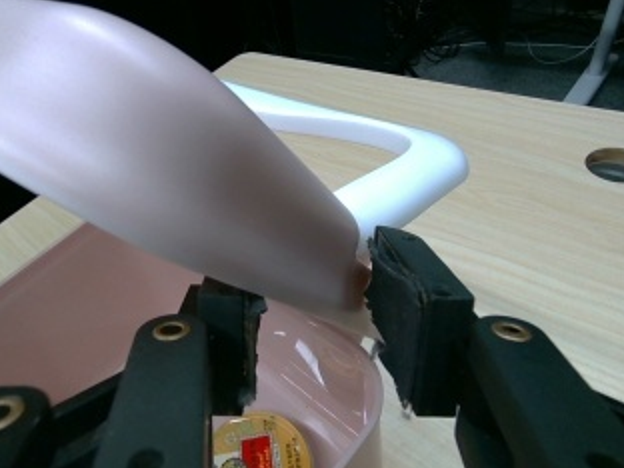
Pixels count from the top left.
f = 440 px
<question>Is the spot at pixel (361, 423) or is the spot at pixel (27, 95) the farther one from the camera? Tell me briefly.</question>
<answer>The spot at pixel (361, 423).</answer>
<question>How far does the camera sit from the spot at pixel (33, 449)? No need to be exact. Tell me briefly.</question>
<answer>Estimated at 0.05 m.</answer>
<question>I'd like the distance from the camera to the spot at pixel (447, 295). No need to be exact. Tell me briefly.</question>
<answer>Roughly 0.08 m from the viewpoint.</answer>
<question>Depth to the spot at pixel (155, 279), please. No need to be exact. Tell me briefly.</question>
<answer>That's 0.32 m.</answer>
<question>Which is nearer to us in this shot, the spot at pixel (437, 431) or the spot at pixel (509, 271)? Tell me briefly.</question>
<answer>The spot at pixel (437, 431) is closer to the camera.</answer>
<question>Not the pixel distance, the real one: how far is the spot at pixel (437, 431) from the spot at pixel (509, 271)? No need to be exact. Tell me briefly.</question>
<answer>About 0.14 m apart.</answer>
